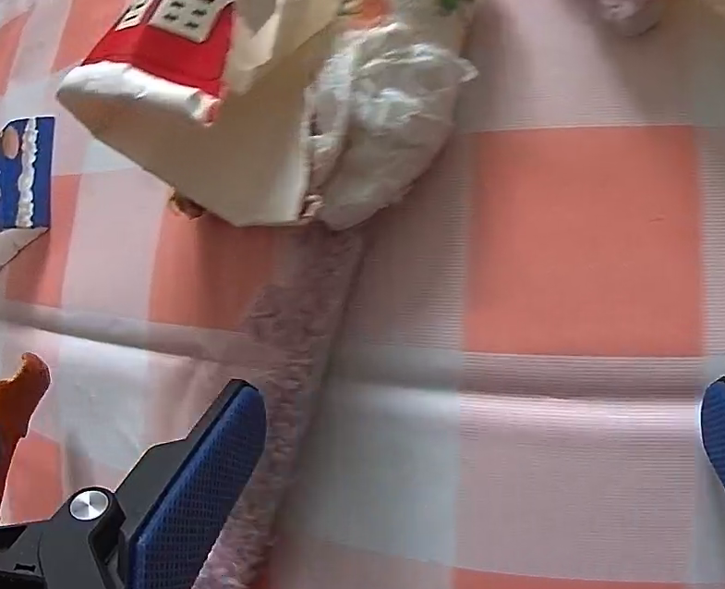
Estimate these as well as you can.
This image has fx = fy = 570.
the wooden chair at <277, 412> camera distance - not found
